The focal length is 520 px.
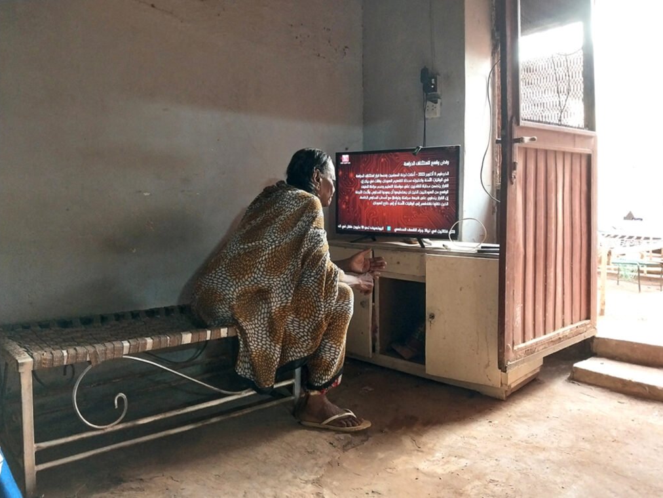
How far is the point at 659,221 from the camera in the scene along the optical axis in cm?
514

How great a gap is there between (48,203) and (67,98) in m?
0.46

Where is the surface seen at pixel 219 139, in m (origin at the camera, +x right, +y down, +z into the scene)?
(-0.59, -0.58, 2.72)

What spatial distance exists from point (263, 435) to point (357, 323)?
38.5 inches

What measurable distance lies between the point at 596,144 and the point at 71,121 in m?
2.55

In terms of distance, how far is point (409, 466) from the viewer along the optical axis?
6.03ft

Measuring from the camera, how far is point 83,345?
1.80 meters

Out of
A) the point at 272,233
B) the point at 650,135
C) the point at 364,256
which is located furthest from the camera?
the point at 650,135

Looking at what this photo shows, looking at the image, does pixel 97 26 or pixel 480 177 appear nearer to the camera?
pixel 97 26

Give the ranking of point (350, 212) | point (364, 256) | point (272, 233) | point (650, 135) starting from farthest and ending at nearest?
1. point (650, 135)
2. point (350, 212)
3. point (364, 256)
4. point (272, 233)

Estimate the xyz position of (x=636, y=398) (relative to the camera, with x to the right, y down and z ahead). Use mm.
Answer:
(1410, 690, 2391)

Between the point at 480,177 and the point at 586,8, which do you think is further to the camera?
the point at 480,177

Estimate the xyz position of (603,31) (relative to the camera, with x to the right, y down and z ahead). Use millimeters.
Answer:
(2580, -2055, 4903)

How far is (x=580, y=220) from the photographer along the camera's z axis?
265 cm

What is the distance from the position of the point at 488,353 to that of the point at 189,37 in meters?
2.10

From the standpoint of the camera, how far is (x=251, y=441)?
2.04 m

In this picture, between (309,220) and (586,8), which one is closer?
(309,220)

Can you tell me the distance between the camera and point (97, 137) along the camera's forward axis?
2.32 meters

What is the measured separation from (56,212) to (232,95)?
3.52 feet

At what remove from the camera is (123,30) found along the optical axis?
2.37m

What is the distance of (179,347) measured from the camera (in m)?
2.63

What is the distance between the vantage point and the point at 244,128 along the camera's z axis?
2823 millimetres

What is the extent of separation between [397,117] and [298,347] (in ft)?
6.07
